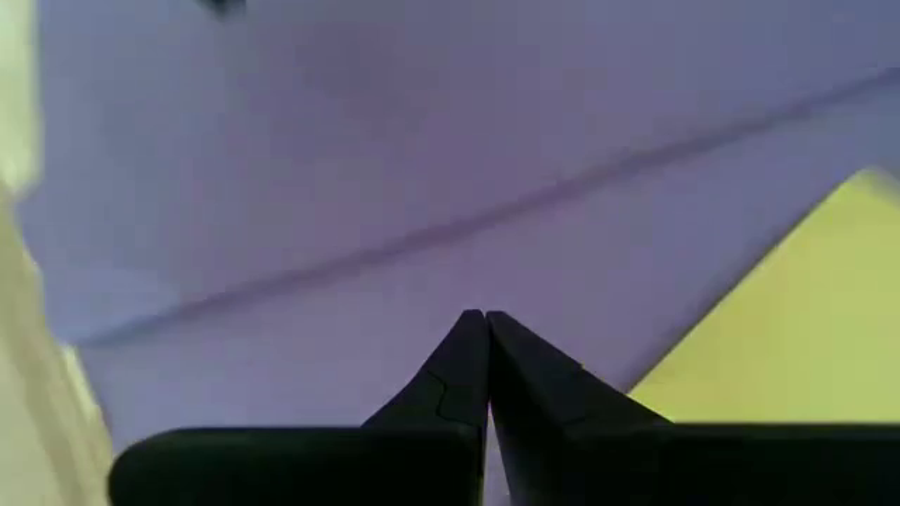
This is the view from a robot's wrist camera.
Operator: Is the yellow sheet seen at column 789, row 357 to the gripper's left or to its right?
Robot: Right
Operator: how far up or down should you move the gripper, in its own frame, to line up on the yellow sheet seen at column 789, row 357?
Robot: Down 2.3 cm
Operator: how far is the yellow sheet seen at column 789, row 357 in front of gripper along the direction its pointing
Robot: About 2.3 cm
